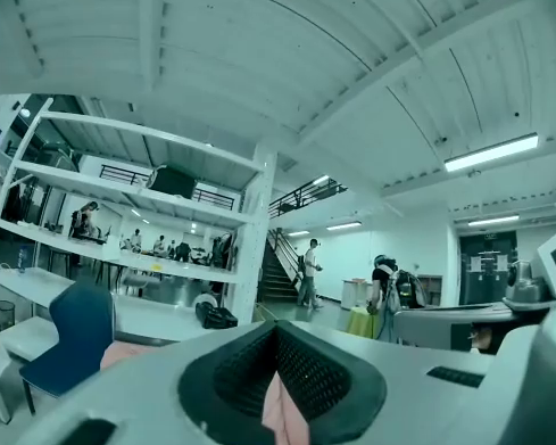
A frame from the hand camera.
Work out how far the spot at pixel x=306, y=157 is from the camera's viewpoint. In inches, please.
86.0 in
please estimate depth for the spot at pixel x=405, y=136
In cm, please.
167.2 cm
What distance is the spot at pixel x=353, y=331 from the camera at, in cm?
161.1 cm
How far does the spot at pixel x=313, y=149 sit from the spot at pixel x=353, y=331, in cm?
229.9 cm
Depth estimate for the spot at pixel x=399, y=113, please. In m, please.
1.420 m
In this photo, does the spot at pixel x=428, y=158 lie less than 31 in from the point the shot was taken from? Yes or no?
No
